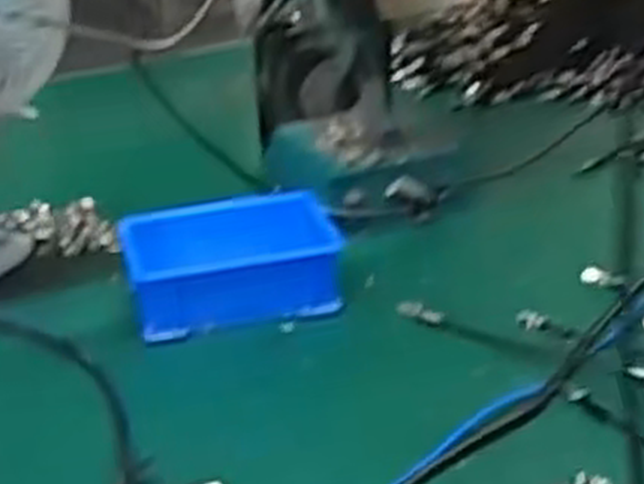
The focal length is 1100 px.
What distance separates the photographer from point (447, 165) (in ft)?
2.910

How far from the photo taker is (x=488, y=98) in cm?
111.7

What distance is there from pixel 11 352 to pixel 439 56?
0.596 meters

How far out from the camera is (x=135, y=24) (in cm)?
182.6

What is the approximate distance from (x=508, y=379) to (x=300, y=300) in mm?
152

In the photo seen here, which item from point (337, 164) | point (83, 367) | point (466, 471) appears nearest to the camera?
point (466, 471)

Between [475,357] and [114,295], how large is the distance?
262mm

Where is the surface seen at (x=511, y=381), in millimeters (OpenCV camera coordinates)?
(116, 86, 685)

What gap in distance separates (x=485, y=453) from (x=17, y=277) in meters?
0.389

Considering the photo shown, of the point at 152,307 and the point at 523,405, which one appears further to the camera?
the point at 152,307

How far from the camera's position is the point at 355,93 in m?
0.885

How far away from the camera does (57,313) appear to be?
2.527 feet

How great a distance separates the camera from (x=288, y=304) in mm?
754

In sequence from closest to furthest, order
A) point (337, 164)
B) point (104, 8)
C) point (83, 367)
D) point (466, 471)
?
1. point (466, 471)
2. point (83, 367)
3. point (337, 164)
4. point (104, 8)

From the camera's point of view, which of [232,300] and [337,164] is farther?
[337,164]

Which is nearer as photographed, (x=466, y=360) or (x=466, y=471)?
(x=466, y=471)

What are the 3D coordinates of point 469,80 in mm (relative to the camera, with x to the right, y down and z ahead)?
(148, -163, 1133)

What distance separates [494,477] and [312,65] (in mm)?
476

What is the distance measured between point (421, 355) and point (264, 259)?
123 mm

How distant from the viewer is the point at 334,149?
0.912 metres

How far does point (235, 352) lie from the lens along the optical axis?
28.84 inches

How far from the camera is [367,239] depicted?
33.93 inches

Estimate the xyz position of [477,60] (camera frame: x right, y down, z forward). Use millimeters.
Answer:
(157, -184, 1139)
